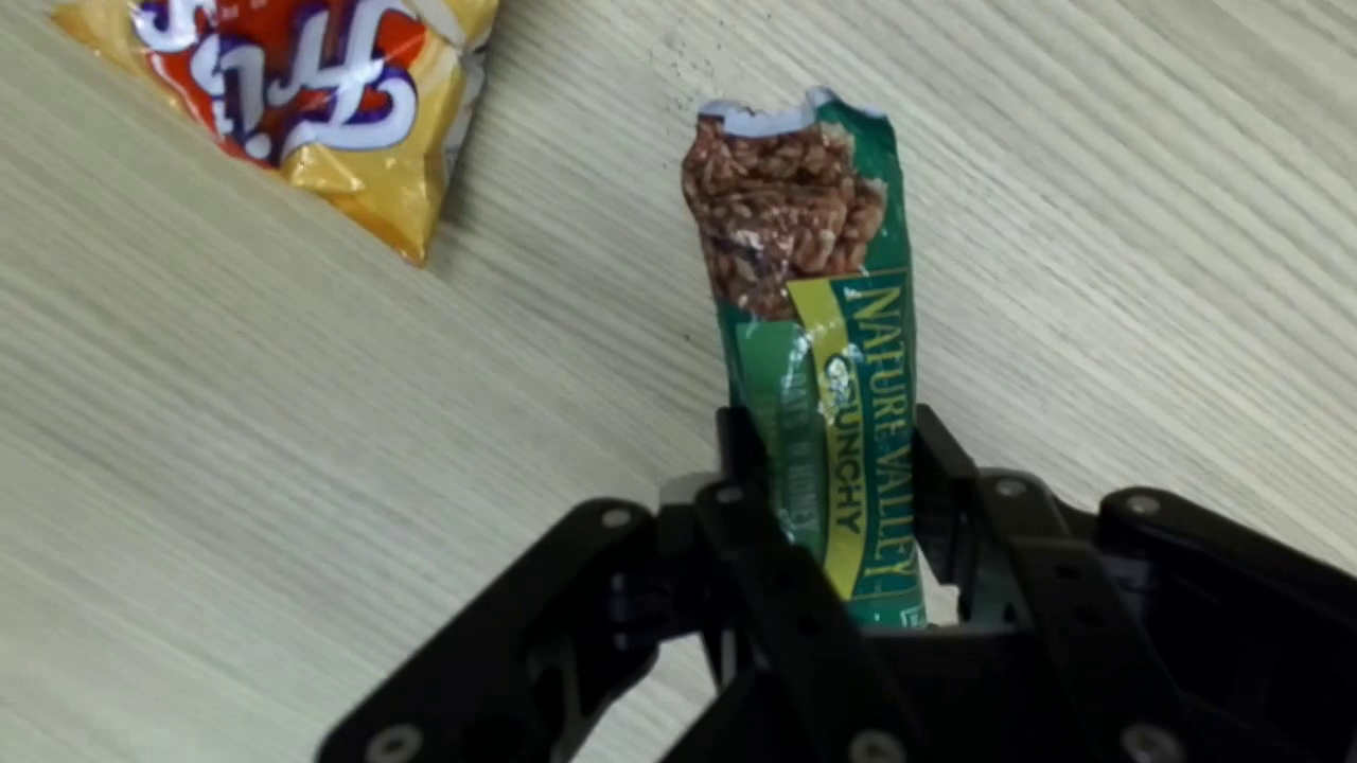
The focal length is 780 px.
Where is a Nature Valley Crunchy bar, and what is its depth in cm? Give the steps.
Location: (793, 183)
Edge pixels: (728, 373), (914, 352)
Span in the image = √((914 − 728)² + (373 − 352)²) = 187 px
Real span ≈ 3.6 cm
Depth = focal length × real span / span in the image = 780 × 3.6 / 187 = 15.0 cm
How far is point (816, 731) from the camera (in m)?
0.073
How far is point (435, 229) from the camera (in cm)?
20.8
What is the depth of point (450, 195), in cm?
21.9
